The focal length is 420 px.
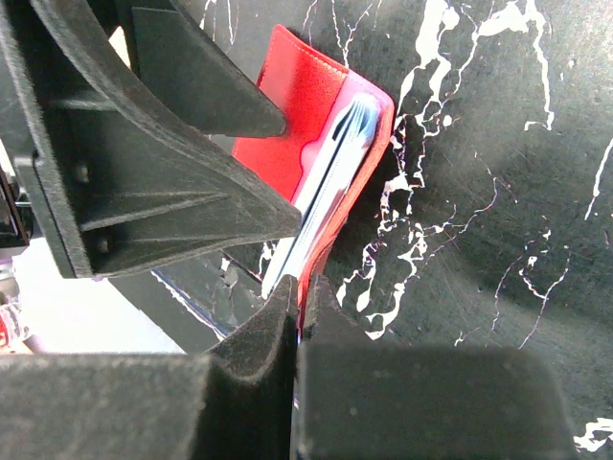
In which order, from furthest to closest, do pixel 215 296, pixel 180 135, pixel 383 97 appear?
pixel 215 296 > pixel 383 97 > pixel 180 135

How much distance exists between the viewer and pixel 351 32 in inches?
8.30

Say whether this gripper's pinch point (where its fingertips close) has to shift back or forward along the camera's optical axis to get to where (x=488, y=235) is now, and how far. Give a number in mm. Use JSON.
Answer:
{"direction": "forward", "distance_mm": 38}

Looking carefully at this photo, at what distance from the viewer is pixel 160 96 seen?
0.696 ft

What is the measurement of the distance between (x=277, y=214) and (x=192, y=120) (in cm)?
9.4

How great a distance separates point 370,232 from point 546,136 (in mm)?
98

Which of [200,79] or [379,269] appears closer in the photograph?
[200,79]

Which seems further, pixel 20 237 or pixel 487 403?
pixel 20 237

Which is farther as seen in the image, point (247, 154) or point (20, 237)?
point (20, 237)

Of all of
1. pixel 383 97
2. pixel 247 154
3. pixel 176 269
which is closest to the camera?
pixel 383 97

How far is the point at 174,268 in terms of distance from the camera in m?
0.371

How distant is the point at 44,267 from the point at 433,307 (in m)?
0.570

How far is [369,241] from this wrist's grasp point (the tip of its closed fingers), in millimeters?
89

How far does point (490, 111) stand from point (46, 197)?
0.556 ft

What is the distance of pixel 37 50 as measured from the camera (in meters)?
0.109

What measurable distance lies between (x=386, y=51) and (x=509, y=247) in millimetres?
110

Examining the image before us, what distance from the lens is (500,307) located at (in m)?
0.190

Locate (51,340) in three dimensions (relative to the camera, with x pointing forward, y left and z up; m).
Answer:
(0.644, 0.388, -0.168)

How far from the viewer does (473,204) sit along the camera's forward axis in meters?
0.189

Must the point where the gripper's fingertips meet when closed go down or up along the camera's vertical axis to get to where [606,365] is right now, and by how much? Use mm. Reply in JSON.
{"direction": "down", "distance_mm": 38}

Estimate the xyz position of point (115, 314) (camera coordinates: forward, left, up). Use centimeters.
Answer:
(47.1, 21.3, -9.5)

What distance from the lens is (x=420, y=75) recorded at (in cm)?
19.3

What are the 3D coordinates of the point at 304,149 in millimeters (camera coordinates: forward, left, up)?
(236, 1, 45)

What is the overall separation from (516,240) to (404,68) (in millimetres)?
96

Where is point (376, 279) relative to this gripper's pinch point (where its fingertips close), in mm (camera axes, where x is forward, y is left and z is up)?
(83, -40, -9)

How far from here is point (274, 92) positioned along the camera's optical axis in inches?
9.69

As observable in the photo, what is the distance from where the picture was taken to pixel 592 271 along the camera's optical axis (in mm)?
162
